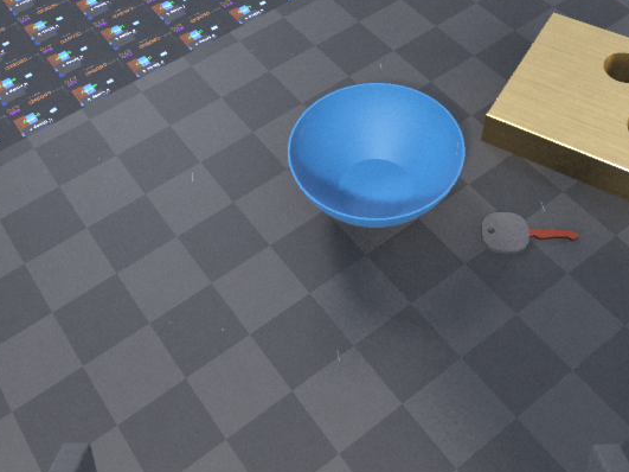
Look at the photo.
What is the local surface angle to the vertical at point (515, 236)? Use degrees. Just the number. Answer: 90
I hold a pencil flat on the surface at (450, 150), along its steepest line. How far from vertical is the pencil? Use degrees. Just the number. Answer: 26
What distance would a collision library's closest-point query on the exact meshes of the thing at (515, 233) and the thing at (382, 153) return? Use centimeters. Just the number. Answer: 3.2
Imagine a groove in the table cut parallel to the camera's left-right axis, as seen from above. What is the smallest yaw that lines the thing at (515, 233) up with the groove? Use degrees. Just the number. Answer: 6
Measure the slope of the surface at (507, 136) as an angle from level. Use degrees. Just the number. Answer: 90
